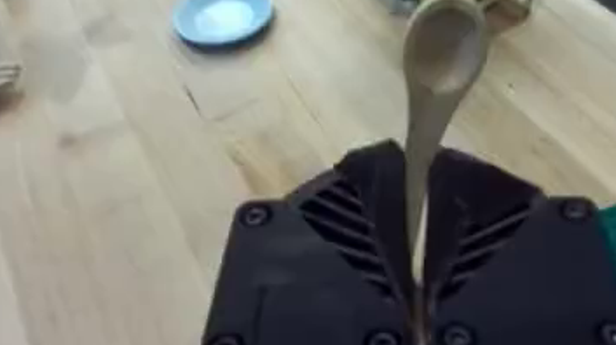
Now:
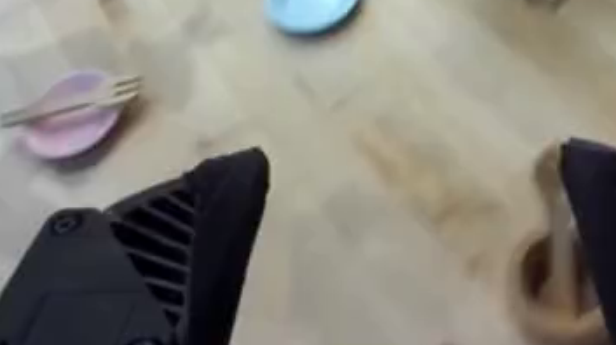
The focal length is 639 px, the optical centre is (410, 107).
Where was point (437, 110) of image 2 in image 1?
[323, 132]
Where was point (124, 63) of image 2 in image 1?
[10, 54]
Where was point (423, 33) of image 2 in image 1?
[325, 61]
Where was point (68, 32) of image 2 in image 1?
out of view
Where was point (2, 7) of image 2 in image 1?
out of view
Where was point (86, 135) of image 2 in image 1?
out of view
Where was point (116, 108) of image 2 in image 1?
out of view
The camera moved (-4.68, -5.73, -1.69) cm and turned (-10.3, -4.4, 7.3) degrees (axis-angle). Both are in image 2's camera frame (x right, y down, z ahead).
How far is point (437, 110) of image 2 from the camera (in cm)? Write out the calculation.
Match in image 1: (323, 132)
Lens distortion: small
With the camera's turn undone = (323, 132) rotated by (10.3, 4.4, -7.3) degrees = (369, 25)
Shift in y = 25 - 110 = -85 px
Pixels from centre = 25 - 107 = -82 px
Depth = (focal length * move down - pixels from centre * move ahead) / shift = (639 * (-5.73) - (-82) * (-1.69)) / (-85) = (-3661.47 - 138.58) / (-85) = -3800.05 / (-85) = 44.7 cm
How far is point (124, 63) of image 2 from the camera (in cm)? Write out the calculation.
Match in image 1: (10, 54)
Lens distortion: small
With the camera's turn undone = (10, 54) rotated by (10.3, 4.4, -7.3) degrees = (56, -11)
Shift in y = -11 - 63 = -74 px
Pixels from centre = -11 - 107 = -118 px
Depth = (focal length * move down - pixels from centre * move ahead) / shift = (639 * (-5.73) - (-118) * (-1.69)) / (-74) = (-3661.47 - 199.42) / (-74) = -3860.89 / (-74) = 52.2 cm
